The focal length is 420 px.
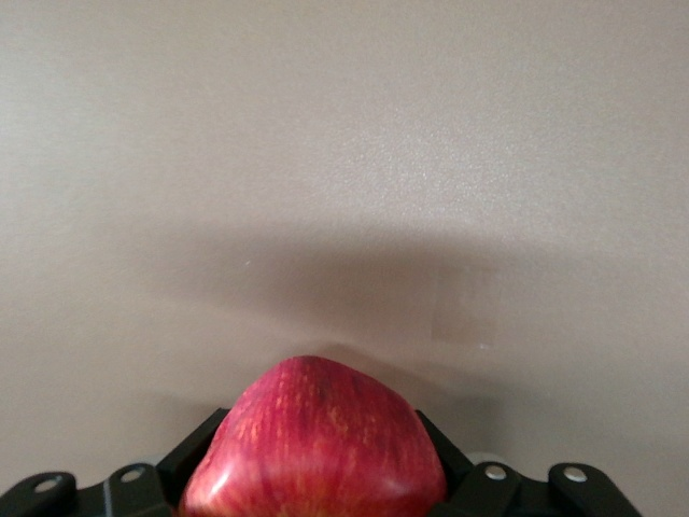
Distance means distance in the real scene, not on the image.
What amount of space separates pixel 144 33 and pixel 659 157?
191mm

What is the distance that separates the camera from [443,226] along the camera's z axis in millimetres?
151

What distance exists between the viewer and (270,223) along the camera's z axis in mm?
159

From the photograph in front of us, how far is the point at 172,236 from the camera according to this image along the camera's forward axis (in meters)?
0.164

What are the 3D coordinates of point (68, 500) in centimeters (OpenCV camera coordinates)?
(-6.6, 5.6, 9.7)

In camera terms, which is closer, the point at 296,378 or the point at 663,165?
the point at 296,378

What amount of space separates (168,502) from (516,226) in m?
0.134

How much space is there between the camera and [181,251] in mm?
165

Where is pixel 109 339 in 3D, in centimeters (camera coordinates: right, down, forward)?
(-9.9, 3.2, 17.2)

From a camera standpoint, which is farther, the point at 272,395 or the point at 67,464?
the point at 67,464

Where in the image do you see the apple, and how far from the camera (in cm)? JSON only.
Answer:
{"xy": [318, 442], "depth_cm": 8.8}

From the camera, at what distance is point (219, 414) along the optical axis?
141mm

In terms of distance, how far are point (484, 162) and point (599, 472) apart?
0.326ft

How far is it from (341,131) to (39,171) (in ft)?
0.407

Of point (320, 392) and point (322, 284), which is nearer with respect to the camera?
point (320, 392)

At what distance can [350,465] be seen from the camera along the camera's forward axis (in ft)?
0.283

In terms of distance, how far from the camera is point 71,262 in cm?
17.0

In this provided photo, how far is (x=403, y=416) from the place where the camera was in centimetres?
10.8
